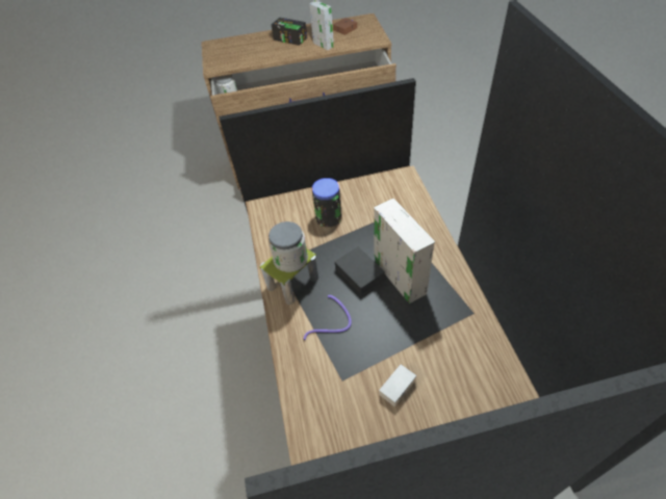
Query: Distance of the box at (403, 250) relative to the jar at (327, 203)? (Unit: metres) No need to be exact.
Result: About 0.3 metres apart.
Query: Can you tell if the jar at (327, 203) is more than 0.8 metres away from the camera? True or false?
Result: true
Query: what depth is the box at (403, 250) at
(Unit: metres) No need to be exact.
Result: It's 1.1 metres away.
Query: From where this photo was taken, how far away is the surface at (273, 264)? (Unit: metres) No need to be exact.
Result: Roughly 1.2 metres.
Query: Camera distance of the surface at (309, 262)? (Unit: metres) No need to be exact.
Result: It's about 1.2 metres away.
Query: How far is the surface at (273, 264) located from the surface at (534, 239)? (Unit: metres) No need to be exact.
Result: approx 0.8 metres
